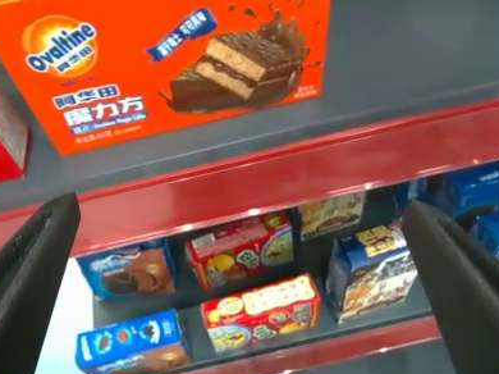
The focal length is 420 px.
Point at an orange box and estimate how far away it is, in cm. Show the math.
Location: (132, 69)
Edge pixels: (13, 77), (321, 77)
Apparent size = 321 - 13 = 308 px
Real size ≈ 17.2 cm
Distance = focal length * real size / apparent size = 420 * 17.2 / 308 = 23.5 cm
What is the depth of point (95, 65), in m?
0.216
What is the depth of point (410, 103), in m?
0.252
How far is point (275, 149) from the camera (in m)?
0.248
